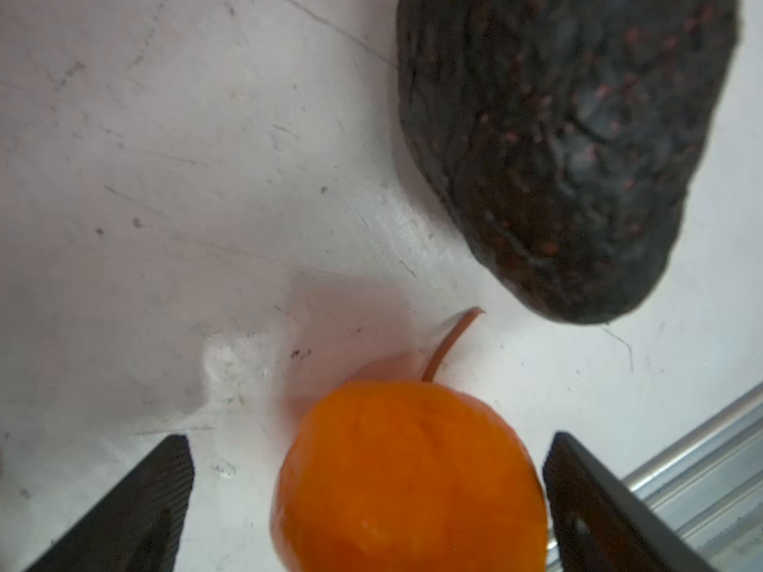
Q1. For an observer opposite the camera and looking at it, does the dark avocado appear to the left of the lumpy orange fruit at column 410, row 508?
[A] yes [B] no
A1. A

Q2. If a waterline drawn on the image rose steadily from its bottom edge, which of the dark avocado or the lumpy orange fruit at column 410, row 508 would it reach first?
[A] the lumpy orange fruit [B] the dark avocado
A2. A

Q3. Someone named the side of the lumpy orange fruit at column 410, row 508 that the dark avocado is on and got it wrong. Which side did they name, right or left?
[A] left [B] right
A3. A

